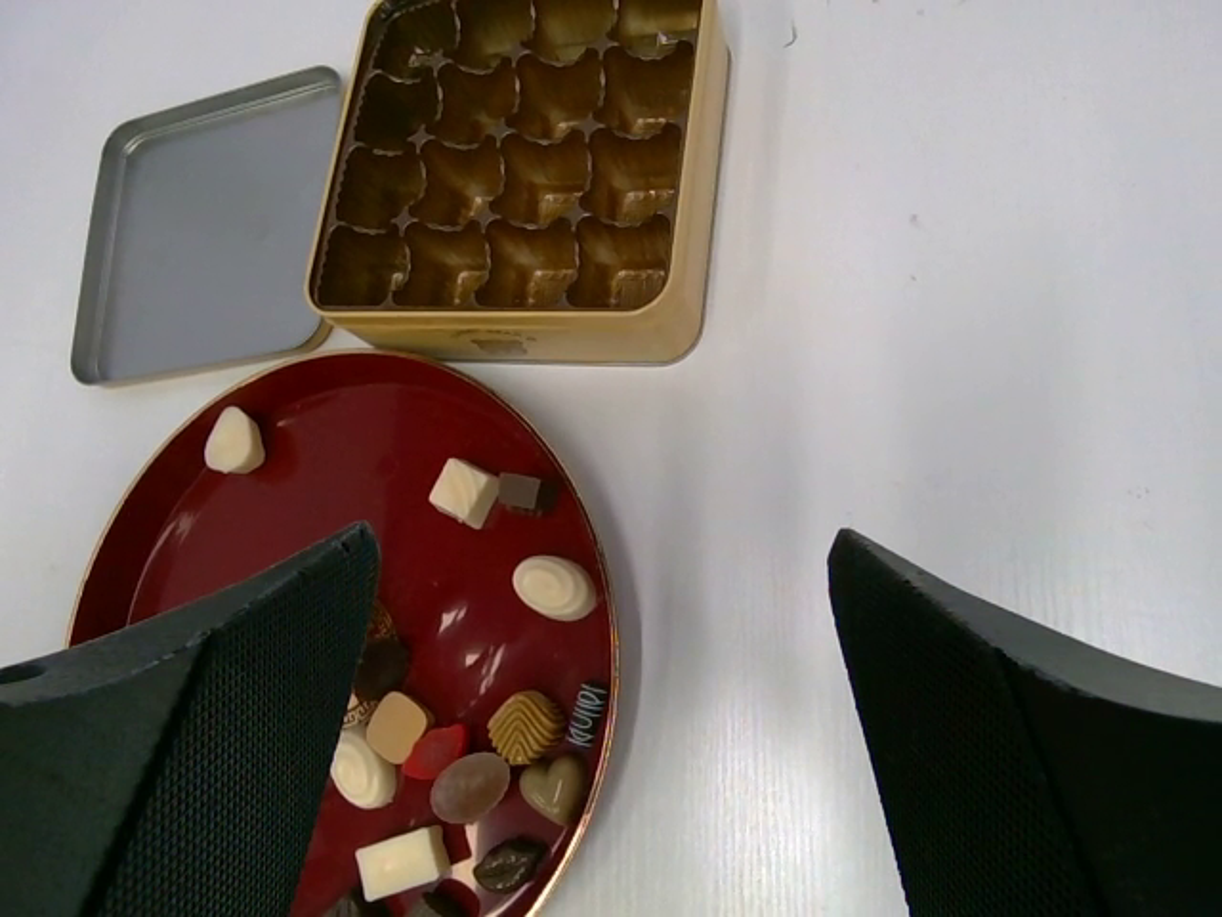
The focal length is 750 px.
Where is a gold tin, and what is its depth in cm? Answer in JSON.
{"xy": [524, 186], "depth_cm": 36.6}
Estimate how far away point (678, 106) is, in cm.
35.9
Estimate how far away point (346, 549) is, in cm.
13.4
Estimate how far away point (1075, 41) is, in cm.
33.0
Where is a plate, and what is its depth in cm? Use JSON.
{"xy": [363, 428], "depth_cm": 38.9}
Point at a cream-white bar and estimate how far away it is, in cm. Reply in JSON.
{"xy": [409, 860], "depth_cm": 31.3}
